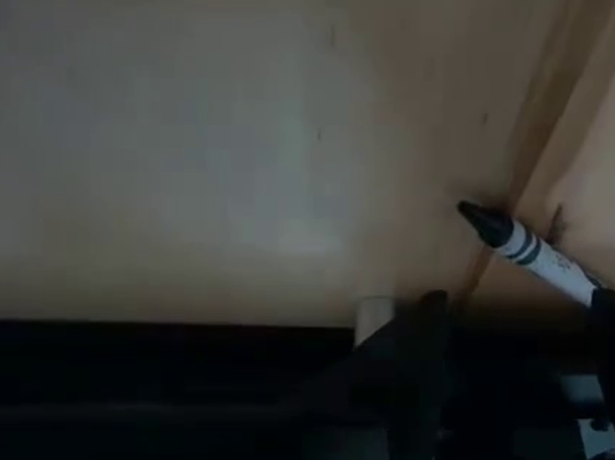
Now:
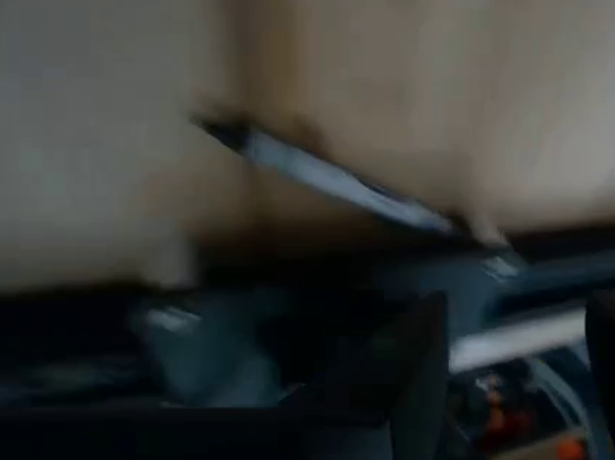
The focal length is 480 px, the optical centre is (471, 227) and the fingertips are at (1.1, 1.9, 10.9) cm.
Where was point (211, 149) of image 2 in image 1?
[455, 228]
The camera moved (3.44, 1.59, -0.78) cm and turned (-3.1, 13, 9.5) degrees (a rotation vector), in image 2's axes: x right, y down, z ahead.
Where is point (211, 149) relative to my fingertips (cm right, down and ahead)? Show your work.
Same point in image 1: (455, 228)
Lens distortion: small
Corrected for the turn = (455, 228) rotated by (3.1, -13, -9.5) degrees = (342, 214)
Disparity in x = 342 - 211 = 131 px
Pixels from centre = 342 - 471 = -129 px
Depth = (focal length * move right - pixels from centre * move ahead) / disparity = (480 * 3.44 - (-129) * (-0.78)) / 131 = (1651.2 - 100.62) / 131 = 1550.58 / 131 = 11.8 cm
Right of the camera = (x - centre x) * depth / focal length = (211 - 471) * 11.8 / 480 = -6.4 cm
Down from the camera = (y - centre y) * depth / focal length = (149 - 227) * 11.8 / 480 = -1.9 cm
Offset = (right, down, depth) - fingertips = (-6.4, -1.9, 11.8) - (1.1, 1.9, 10.9) = (-7.5, -3.8, 0.9) cm
Would closing now pinch that exact spot? no
